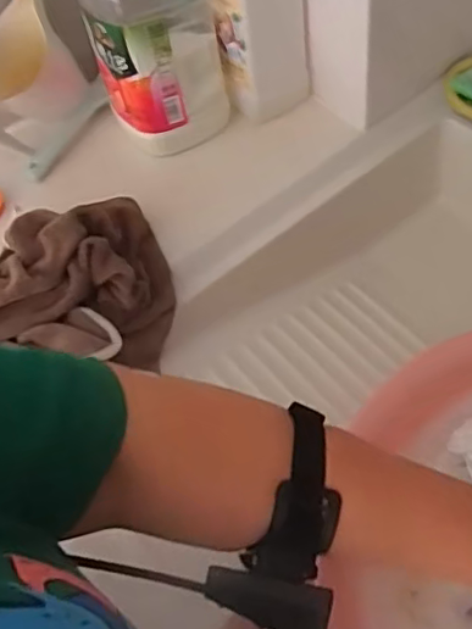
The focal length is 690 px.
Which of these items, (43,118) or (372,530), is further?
(43,118)

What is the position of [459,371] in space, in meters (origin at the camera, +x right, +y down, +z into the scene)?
(0.180, 0.045, 0.542)

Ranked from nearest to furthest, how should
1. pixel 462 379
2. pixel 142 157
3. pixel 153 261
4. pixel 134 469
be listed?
pixel 134 469, pixel 462 379, pixel 153 261, pixel 142 157

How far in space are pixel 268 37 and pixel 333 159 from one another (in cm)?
14.3

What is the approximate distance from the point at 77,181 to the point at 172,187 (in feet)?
0.339

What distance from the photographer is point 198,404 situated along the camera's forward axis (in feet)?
1.265

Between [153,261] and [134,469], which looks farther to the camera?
[153,261]

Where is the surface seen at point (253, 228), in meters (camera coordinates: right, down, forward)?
(0.018, -0.087, 0.675)

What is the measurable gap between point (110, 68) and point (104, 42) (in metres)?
0.031

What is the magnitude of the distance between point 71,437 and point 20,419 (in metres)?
0.029

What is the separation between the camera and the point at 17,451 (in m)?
0.315

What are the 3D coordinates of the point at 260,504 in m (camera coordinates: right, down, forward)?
(0.014, 0.098, 0.375)

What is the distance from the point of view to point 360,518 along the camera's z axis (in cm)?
38.7

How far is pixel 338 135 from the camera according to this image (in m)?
0.707

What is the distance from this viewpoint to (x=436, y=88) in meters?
0.712

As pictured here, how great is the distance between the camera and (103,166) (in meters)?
0.726

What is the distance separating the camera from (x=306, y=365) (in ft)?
2.163

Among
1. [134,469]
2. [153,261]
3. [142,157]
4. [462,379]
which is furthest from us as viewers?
[142,157]

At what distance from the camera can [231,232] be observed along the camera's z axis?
669 mm

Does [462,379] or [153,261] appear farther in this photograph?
[153,261]

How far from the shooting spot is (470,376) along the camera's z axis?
540mm

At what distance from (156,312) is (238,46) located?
0.898 feet

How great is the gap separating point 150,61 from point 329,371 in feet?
1.104
